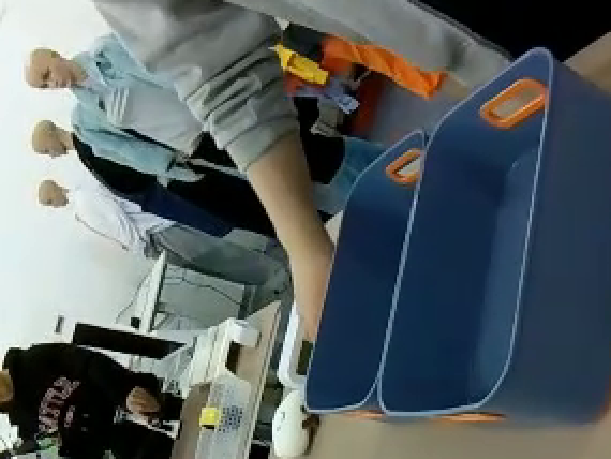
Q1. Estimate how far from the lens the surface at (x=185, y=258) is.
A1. Roughly 151.5 inches.

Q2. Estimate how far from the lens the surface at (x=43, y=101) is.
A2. Roughly 188.5 inches.

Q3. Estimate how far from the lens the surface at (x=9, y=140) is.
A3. Roughly 186.2 inches.

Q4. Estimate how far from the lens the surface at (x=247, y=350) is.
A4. Roughly 77.2 inches.

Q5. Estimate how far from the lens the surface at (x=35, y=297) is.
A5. Roughly 183.4 inches.

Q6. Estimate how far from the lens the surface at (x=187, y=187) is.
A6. Roughly 123.5 inches.

